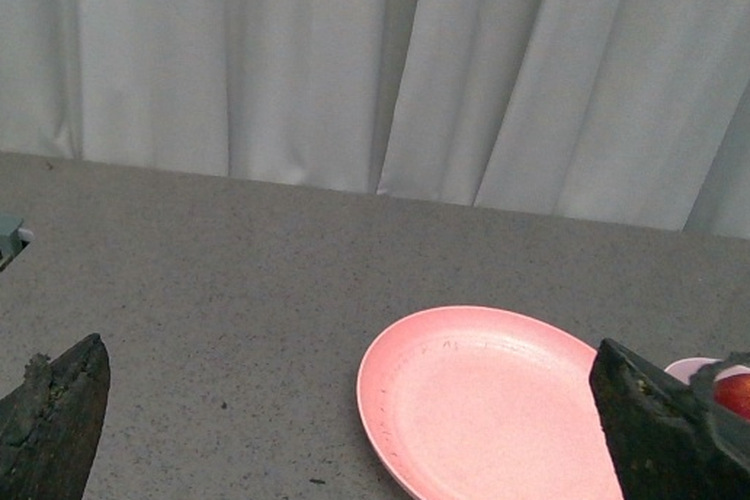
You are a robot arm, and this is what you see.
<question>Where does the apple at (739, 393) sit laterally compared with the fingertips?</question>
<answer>Right: 30.8 centimetres</answer>
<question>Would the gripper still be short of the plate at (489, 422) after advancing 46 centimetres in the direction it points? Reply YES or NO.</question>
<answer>NO</answer>
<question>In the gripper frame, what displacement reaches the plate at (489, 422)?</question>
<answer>Right: 14.4 centimetres / down: 27.4 centimetres / forward: 24.3 centimetres</answer>
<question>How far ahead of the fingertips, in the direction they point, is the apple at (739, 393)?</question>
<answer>22.3 centimetres</answer>
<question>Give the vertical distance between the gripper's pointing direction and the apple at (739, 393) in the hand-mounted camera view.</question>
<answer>Down: 22.5 centimetres</answer>
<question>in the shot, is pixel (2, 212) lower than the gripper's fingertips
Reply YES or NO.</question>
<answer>NO</answer>
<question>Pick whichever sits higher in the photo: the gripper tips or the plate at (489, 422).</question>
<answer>The gripper tips</answer>
